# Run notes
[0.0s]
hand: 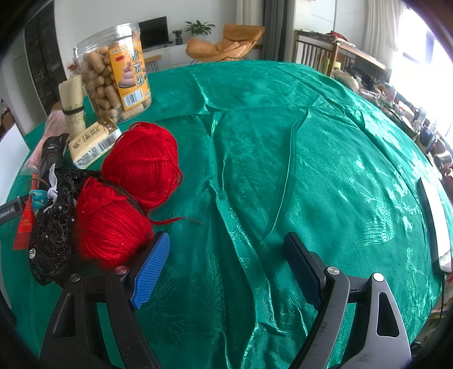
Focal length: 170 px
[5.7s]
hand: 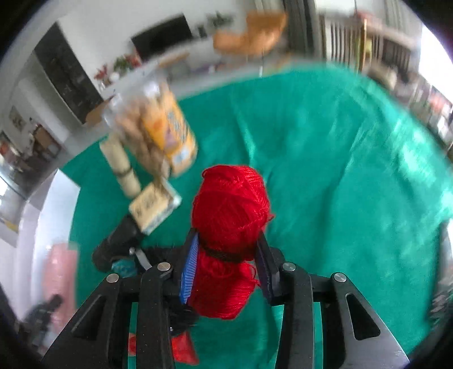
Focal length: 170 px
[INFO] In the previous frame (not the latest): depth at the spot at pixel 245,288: 9.3 cm
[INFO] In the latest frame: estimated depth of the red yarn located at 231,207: 10.9 cm
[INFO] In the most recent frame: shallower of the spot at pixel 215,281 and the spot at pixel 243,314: the spot at pixel 215,281
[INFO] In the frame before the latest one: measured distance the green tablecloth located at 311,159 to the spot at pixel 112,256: 18.7 cm
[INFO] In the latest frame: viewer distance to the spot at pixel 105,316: 4.1 cm
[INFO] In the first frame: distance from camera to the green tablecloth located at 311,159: 16.1 cm
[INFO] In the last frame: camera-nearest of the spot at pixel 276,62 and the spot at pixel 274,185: the spot at pixel 274,185
